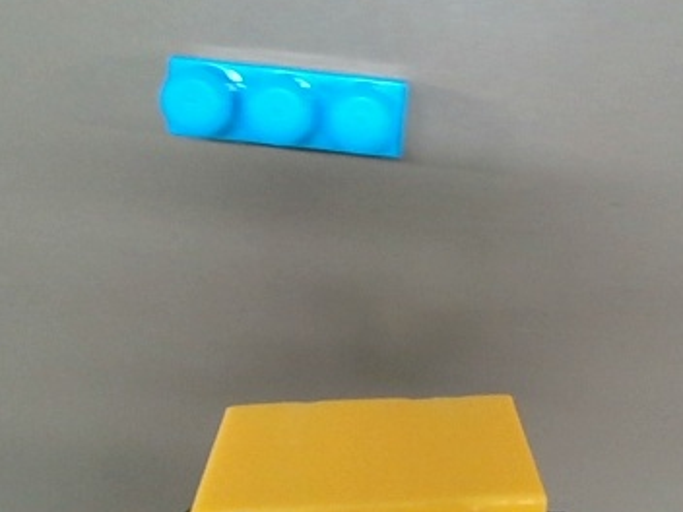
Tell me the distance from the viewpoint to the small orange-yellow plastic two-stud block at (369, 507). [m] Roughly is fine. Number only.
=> 0.13
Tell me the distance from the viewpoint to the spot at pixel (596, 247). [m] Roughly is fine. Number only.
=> 0.35
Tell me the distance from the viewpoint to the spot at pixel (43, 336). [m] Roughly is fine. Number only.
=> 0.38
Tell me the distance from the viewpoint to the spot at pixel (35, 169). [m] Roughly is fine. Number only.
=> 0.36
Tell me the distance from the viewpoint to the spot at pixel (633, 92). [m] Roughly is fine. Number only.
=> 0.33
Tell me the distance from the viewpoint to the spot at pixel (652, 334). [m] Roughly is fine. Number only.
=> 0.36
